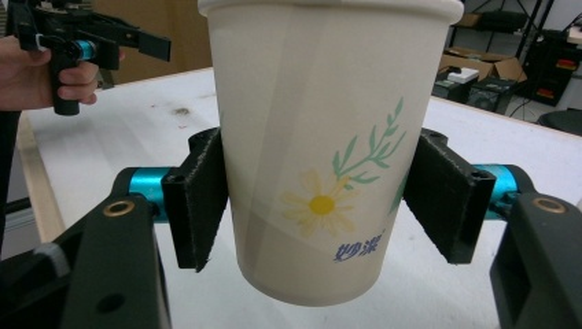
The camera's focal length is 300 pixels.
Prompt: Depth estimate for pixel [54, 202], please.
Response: 26.0 centimeters.

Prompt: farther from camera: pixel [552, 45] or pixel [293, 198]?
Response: Pixel [552, 45].

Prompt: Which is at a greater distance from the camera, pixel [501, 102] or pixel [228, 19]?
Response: Pixel [501, 102].

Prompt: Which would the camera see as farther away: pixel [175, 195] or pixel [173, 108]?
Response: Pixel [173, 108].

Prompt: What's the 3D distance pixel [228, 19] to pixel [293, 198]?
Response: 4.3 centimeters.

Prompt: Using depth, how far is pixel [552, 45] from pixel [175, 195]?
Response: 308.5 centimeters.

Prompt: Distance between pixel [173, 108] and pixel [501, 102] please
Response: 175.5 centimeters.

